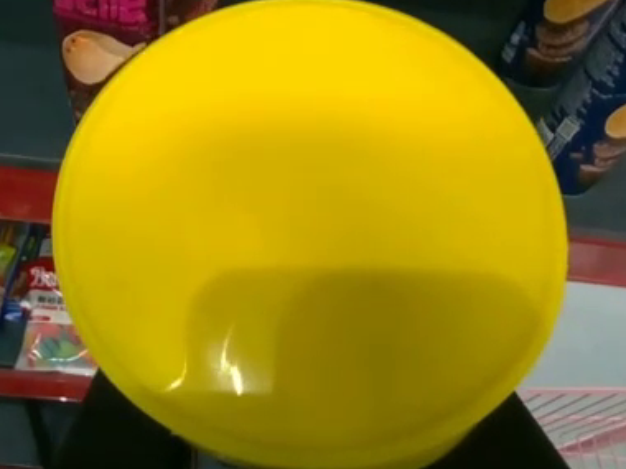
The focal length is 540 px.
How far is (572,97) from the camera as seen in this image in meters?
0.434

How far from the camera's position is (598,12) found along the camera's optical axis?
0.517 m

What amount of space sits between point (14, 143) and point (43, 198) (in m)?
0.049

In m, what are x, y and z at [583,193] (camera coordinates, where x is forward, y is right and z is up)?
(0.486, 0.221, 0.033)

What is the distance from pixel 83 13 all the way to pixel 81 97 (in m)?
0.063

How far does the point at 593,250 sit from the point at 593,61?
0.148 m

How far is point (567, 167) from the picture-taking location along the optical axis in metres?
0.457

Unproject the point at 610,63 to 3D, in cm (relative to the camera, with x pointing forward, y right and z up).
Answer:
(40.6, 20.0, 11.6)

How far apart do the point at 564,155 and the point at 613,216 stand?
69 mm

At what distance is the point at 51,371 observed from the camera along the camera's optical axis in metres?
0.694

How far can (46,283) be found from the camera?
726 mm

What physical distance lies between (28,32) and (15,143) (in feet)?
0.491

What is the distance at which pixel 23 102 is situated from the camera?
418 millimetres

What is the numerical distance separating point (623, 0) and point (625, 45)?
0.031 metres

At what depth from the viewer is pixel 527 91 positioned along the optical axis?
564 millimetres

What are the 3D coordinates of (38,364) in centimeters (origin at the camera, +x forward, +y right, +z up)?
(69.3, -37.2, -17.9)

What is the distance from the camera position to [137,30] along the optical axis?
0.313 meters

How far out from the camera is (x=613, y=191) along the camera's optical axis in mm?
495
